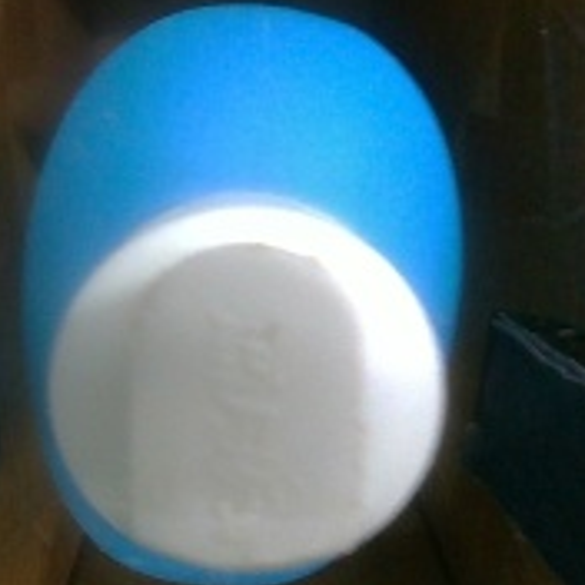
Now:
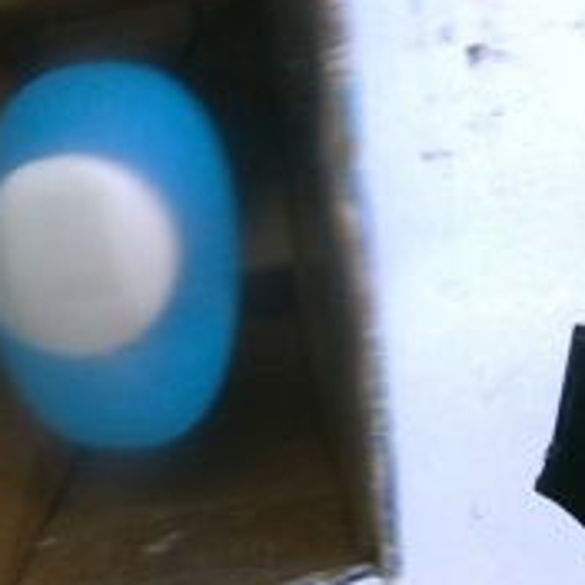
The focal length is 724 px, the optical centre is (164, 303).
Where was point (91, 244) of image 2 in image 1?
[301, 407]
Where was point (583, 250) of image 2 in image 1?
out of view
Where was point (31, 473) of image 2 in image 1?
[48, 551]
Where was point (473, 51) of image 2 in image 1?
out of view
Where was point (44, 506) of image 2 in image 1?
out of view
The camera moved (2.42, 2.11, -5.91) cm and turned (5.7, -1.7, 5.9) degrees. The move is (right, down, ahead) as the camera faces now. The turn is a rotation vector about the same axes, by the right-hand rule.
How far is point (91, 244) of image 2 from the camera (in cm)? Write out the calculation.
Match in image 1: (301, 407)
Lens distortion: small
With the camera's turn undone = (301, 407) rotated by (-5.7, 1.7, -5.9) degrees = (340, 466)
Parallax in x = 340 - 91 = 249 px
Pixels from centre = 340 - 164 = 176 px
Depth = (focal length * move right - pixels from centre * move ahead) / parallax = (724 * 2.42 - 176 * (-5.91)) / 249 = (1752.08 - (-1040.16)) / 249 = 2792.24 / 249 = 11.2 cm
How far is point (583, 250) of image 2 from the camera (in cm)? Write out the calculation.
Match in image 1: out of view, so can't triangulate
Depth ~ 29.5 cm
